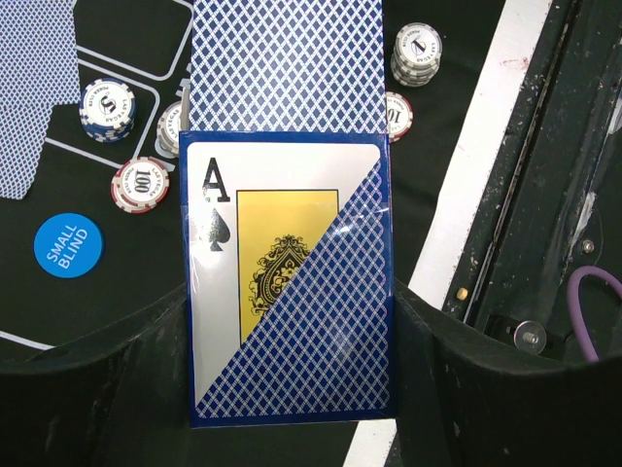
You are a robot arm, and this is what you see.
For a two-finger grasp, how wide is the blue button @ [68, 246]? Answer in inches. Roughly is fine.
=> 2 in
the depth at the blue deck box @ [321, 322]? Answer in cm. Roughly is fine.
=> 12 cm
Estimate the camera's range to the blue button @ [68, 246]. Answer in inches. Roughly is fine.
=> 12 in
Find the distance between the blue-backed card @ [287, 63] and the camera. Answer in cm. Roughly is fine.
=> 12 cm
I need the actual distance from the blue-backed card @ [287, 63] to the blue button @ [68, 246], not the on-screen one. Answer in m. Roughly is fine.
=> 0.26 m
